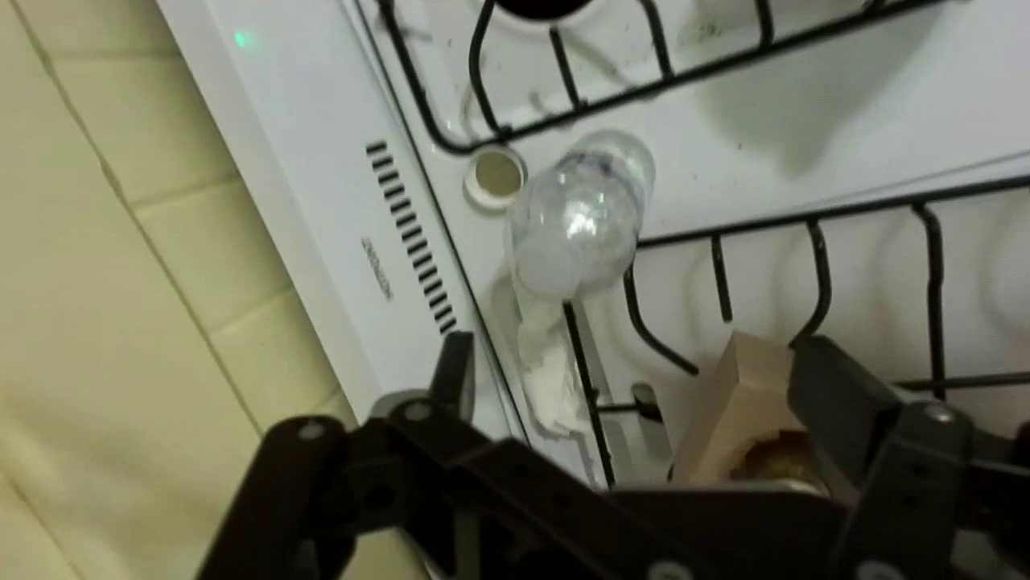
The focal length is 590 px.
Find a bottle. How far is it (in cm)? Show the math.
Position in the image: (577, 208)
Endpoints: (518, 198), (638, 232)
Size in pixels = √((638 − 518)² + (232 − 198)²) = 125 px
Actual size ≈ 5.9 cm
Depth = focal length × actual size ÷ size in pixels = 590 × 5.9 ÷ 125 = 27.8 cm
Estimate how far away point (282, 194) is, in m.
0.36
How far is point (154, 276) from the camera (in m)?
0.32
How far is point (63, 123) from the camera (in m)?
0.29
